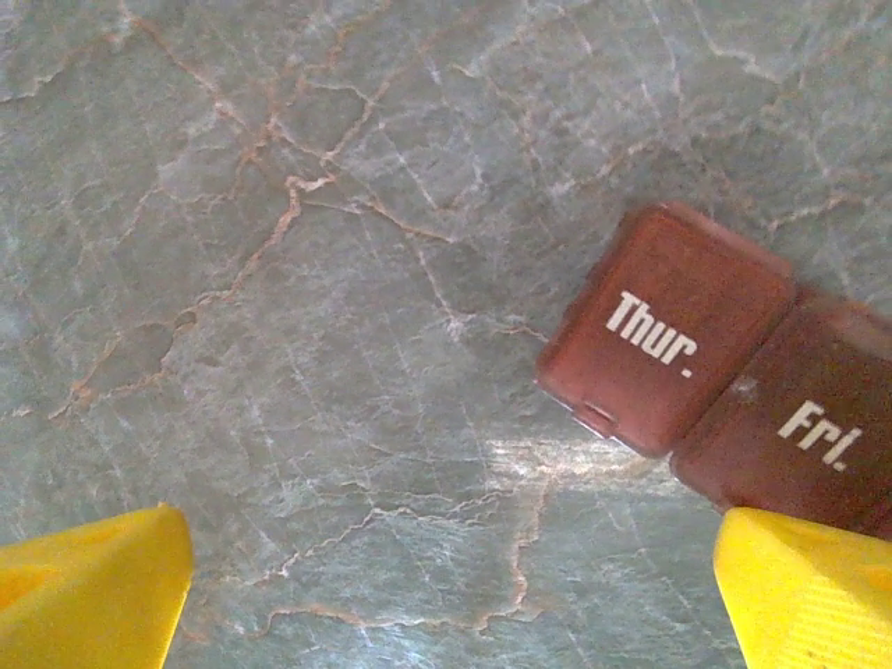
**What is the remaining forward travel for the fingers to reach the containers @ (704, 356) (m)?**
0.009 m forward.

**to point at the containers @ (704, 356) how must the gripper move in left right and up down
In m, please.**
The move is 0.041 m right and 0.030 m up.

